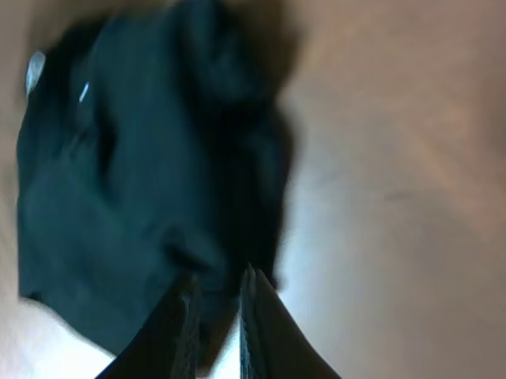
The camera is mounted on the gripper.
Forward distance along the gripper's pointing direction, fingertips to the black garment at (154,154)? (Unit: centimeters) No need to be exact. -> 13 cm
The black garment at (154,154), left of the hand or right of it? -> Left
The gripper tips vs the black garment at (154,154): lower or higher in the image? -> Lower
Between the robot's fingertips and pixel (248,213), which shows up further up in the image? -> Pixel (248,213)
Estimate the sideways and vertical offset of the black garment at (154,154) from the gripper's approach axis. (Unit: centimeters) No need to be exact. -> Left: 4 cm, then down: 2 cm
